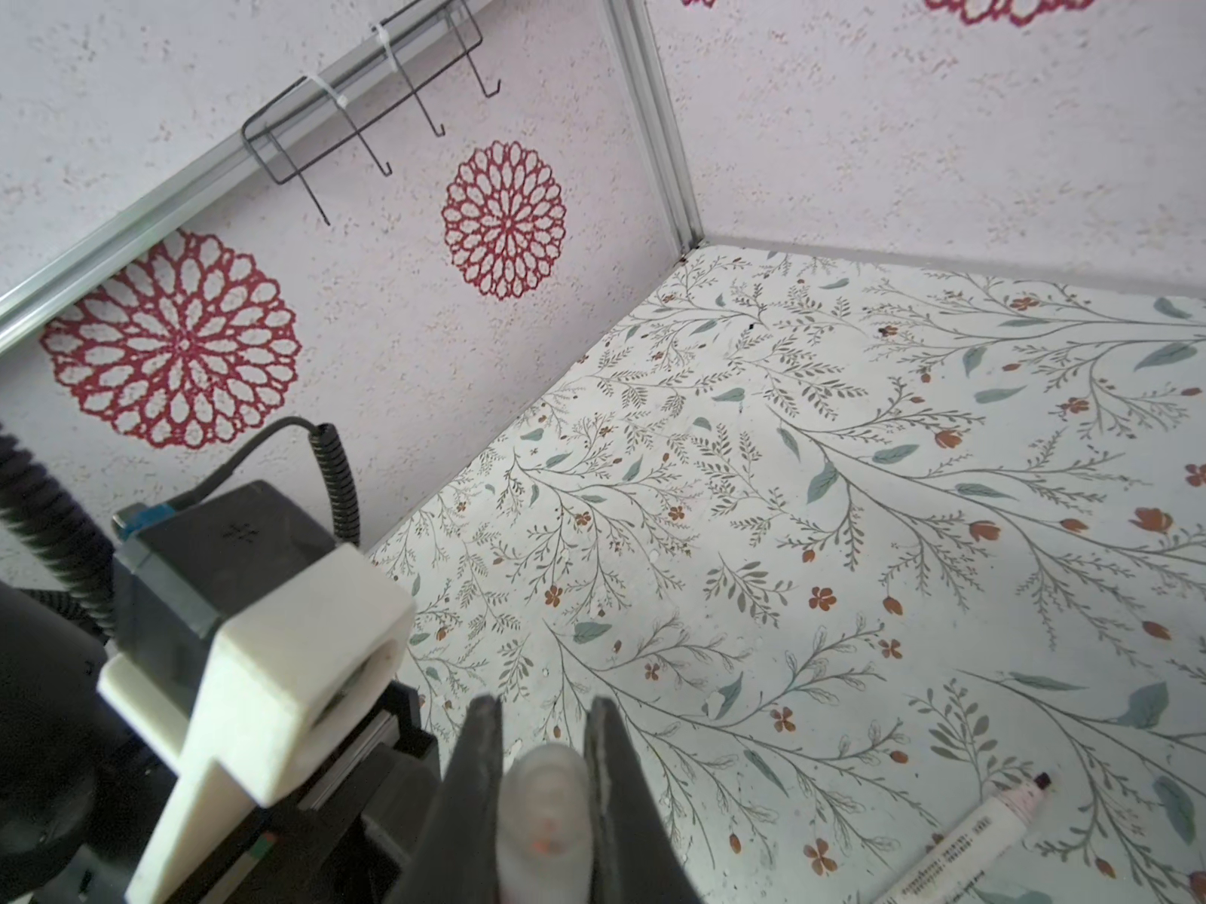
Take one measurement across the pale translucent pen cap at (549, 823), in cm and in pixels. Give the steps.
Physical span ≈ 1.2 cm
Opposite edges: (497, 823), (590, 823)
Span in pixels = 590 - 497 = 93 px
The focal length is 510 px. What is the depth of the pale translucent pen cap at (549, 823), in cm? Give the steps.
Depth = focal length · physical span / span in pixels = 510 · 1.2 / 93 = 6.6 cm
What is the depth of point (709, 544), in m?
0.40
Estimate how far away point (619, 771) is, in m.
0.07
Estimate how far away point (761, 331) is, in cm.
53.5
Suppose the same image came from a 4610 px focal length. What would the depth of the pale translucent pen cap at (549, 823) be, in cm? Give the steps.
Depth = focal length · physical span / span in pixels = 4610 · 1.2 / 93 = 59.5 cm
